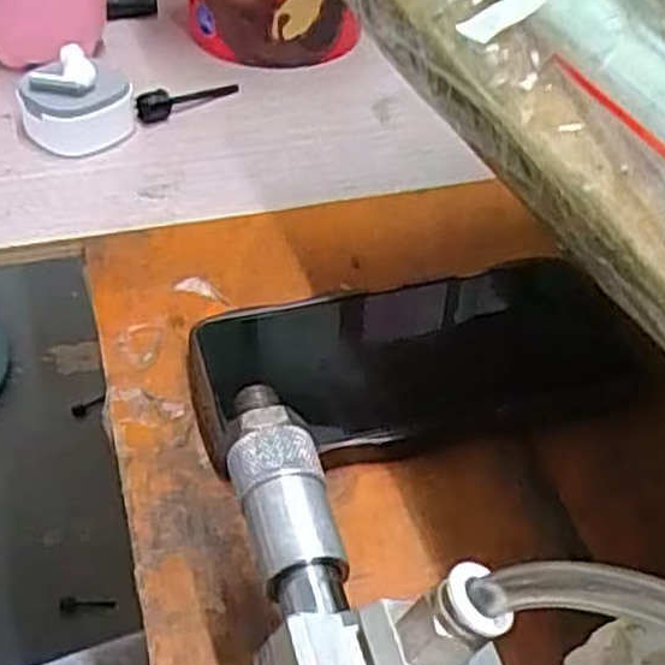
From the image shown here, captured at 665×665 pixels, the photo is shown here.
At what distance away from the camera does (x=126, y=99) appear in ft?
1.52

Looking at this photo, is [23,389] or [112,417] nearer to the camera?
[112,417]

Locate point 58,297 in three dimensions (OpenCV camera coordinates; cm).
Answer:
(-43.6, -5.5, 141.3)

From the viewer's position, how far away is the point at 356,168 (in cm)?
45.8

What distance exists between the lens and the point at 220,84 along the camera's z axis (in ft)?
1.69

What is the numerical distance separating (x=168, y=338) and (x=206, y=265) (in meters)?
0.05

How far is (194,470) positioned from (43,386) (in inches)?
41.81

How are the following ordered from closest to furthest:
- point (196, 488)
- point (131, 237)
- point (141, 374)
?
point (196, 488) < point (141, 374) < point (131, 237)

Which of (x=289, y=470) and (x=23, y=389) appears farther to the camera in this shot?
(x=23, y=389)

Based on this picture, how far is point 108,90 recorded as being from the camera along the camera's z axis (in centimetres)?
45.7

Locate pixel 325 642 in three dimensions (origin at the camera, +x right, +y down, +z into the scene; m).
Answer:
(-0.002, 0.060, 0.173)

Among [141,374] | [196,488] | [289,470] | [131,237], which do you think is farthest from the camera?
[131,237]

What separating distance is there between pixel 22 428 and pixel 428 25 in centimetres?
110.5

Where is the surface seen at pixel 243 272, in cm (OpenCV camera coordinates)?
(-4.0, -2.6, 39.9)

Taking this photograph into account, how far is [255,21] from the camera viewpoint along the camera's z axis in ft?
1.69

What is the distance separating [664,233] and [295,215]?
25.3 centimetres

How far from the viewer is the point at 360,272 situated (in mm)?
397

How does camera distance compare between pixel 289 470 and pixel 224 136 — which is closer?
pixel 289 470

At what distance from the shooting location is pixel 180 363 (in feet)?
1.16

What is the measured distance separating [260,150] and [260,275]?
0.344 ft

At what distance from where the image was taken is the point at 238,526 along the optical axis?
11.92 inches

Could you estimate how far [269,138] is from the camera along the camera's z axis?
48.4cm

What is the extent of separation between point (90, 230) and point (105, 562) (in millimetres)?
784
